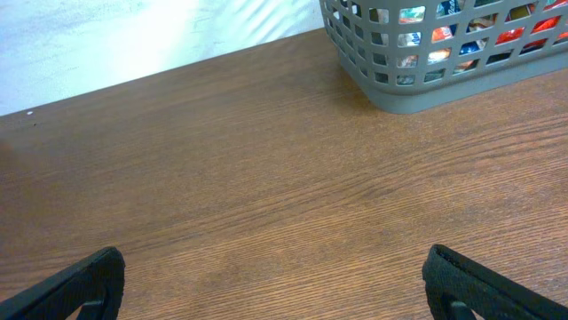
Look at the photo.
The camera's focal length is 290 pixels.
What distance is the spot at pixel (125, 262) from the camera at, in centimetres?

27.3 centimetres

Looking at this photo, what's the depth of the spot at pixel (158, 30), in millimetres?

530 millimetres

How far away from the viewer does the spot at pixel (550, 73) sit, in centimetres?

34.1 centimetres

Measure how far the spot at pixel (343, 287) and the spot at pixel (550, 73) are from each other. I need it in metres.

0.361 metres

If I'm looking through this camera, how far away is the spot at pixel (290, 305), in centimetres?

21.7 centimetres

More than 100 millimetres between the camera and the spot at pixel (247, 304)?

yes

